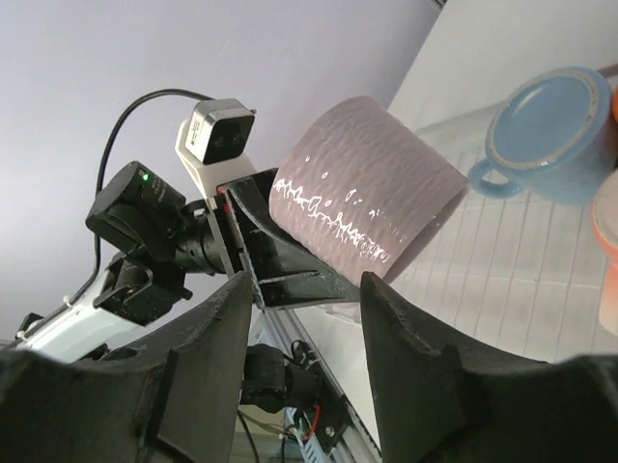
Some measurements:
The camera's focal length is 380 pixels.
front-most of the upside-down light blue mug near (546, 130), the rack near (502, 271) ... the upside-down light blue mug
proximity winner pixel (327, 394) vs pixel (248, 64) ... pixel (327, 394)
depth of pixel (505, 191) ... 40.0 cm
